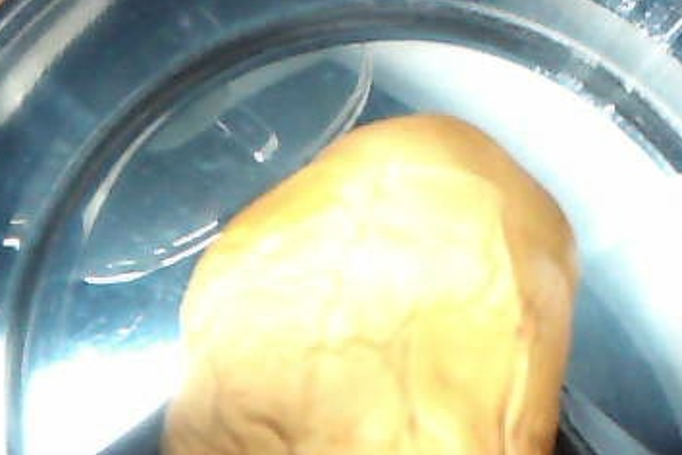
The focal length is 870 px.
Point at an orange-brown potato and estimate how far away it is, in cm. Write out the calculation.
Position in the image: (372, 326)
Edge pixels: (177, 382), (559, 415)
Apparent size = √((559 - 177)² + (415 - 382)²) = 383 px
Real size ≈ 4.3 cm
Depth = focal length · real size / apparent size = 870 · 4.3 / 383 = 9.8 cm
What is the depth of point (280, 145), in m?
0.172
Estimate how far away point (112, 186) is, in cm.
17.2
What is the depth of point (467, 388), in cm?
9.2
